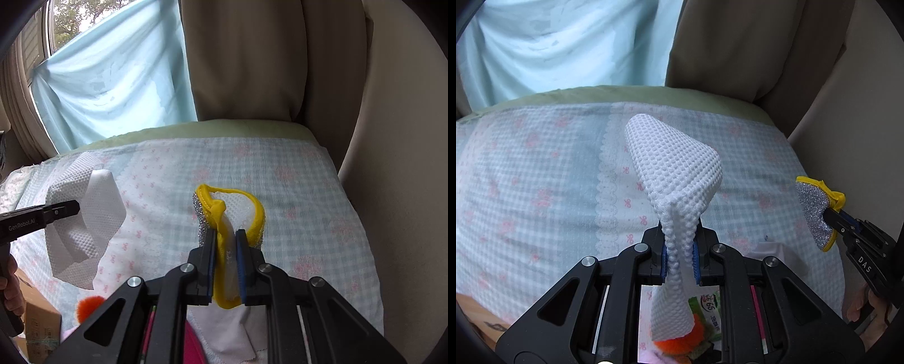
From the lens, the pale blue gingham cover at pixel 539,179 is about 25.6 cm away.
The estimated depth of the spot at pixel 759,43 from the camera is 37.1 cm.
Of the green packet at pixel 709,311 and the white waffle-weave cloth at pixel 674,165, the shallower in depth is the white waffle-weave cloth.
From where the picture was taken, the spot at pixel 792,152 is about 44.3 cm away.
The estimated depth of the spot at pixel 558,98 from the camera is 39.0 cm.
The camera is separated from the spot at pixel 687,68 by 49.1 cm.
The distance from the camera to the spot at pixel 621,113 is 38.8 cm.
